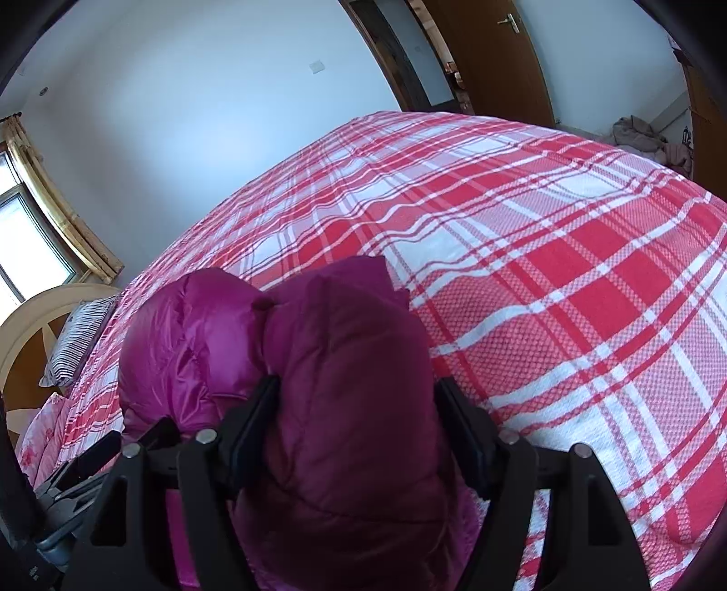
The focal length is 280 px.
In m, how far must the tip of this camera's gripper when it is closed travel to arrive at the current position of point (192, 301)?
0.103

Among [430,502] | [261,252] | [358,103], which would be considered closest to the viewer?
[430,502]

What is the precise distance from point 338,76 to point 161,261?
1754 millimetres

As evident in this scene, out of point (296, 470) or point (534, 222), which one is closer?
point (296, 470)

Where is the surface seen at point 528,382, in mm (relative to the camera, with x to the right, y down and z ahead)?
(77, 32, 104)

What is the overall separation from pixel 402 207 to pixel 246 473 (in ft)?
0.837

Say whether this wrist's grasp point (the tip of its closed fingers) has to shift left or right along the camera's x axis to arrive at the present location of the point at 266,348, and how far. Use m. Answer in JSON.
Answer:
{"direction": "left", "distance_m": 0.038}

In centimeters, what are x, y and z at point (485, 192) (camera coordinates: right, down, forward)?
(11.6, -10.5, 21.3)

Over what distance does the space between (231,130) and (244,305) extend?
216.0 cm

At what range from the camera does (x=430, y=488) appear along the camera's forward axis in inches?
2.67

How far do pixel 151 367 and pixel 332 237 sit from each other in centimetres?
21.3

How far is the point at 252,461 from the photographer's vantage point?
2.89 inches

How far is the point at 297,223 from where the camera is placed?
36.7 cm

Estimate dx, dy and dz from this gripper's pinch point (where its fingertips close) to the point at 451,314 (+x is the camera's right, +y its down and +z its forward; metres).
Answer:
(0.053, -0.034, 0.022)

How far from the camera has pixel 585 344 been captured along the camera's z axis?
0.313 feet

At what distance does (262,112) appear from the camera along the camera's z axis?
157.5cm

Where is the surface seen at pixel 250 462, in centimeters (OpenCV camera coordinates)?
(-3.2, 4.7, 7.2)

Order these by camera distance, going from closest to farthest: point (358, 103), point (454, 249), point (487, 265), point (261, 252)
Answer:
point (487, 265) → point (454, 249) → point (261, 252) → point (358, 103)

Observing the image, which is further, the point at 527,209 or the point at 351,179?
the point at 351,179

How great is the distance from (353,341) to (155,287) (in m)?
0.823

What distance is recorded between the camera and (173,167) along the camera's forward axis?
5.308ft

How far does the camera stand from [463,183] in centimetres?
23.9

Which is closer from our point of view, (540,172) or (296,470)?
(296,470)

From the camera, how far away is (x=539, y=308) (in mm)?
122

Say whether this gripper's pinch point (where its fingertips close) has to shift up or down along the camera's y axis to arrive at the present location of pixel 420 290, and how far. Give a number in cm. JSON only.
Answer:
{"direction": "up", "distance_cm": 4.9}

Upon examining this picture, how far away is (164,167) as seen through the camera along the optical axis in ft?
5.210

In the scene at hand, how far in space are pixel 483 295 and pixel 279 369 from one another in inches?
4.49
